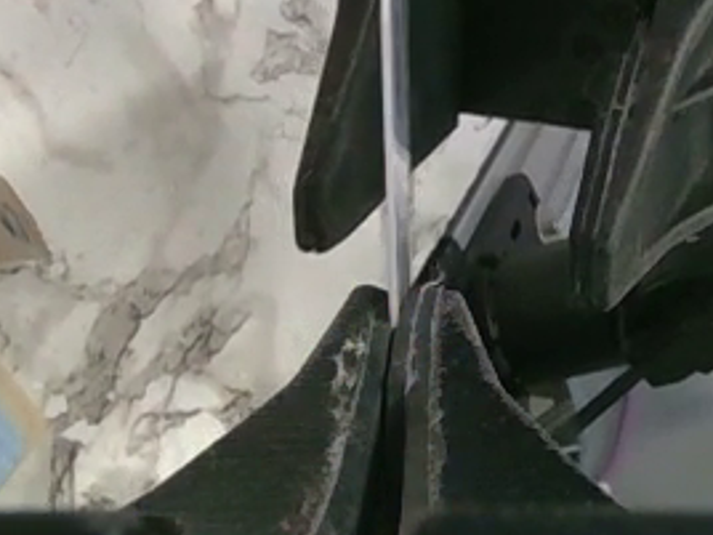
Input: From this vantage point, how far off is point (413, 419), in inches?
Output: The depth is 4 inches.
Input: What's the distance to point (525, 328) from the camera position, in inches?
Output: Estimated at 20 inches.
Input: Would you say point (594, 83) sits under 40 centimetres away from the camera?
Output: yep
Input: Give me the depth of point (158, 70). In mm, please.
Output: The depth is 382 millimetres.
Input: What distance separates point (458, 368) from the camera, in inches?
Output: 4 inches from the camera.
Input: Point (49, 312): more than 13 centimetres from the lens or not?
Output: yep
